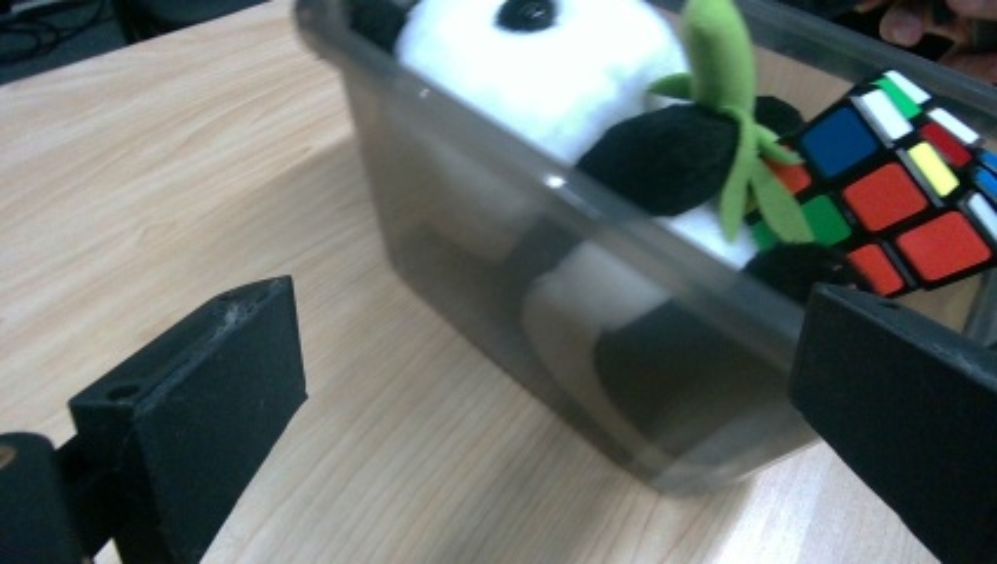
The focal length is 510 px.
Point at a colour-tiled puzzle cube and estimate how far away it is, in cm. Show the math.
Location: (892, 184)
Opposite edges: (836, 105), (967, 277)
Size in the image = sqrt((967 - 836)^2 + (277 - 105)^2) = 216 px
True size: about 5.6 cm
Depth = focal length * true size / size in the image = 510 * 5.6 / 216 = 13.2 cm
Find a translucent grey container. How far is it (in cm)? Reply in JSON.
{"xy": [485, 210], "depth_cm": 16.9}
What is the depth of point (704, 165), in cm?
15.3
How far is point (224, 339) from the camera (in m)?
0.071
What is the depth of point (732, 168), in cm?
15.6
